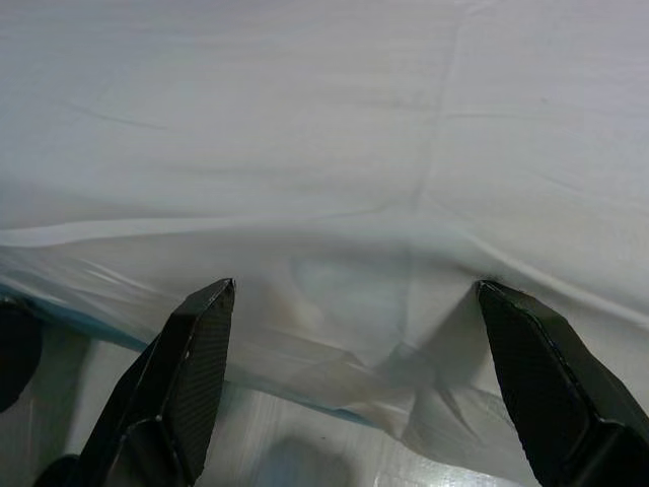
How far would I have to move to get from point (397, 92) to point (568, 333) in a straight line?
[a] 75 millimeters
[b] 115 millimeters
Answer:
[a]
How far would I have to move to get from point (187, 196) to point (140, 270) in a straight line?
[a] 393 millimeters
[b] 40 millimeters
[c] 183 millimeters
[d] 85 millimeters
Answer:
[b]
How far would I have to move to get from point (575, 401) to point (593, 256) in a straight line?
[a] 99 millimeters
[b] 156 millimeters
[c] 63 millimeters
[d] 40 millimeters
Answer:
[d]
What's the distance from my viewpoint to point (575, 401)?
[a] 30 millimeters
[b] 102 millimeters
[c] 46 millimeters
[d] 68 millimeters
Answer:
[d]
